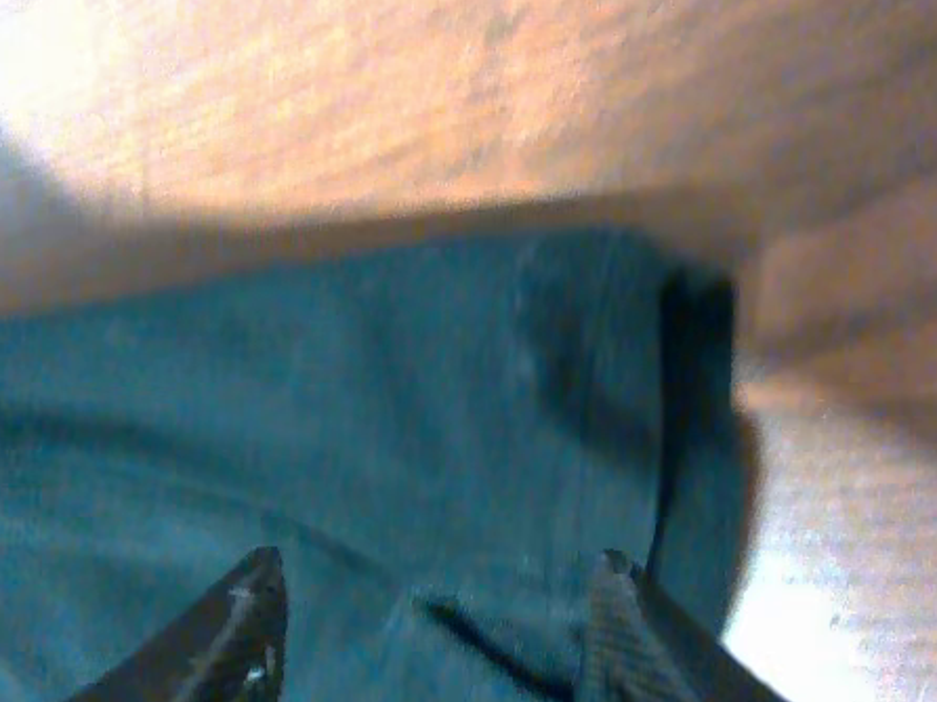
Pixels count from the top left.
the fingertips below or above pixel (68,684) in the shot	above
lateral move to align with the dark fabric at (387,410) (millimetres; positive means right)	-14
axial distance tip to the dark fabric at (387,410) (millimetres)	87
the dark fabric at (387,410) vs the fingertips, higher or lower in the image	higher
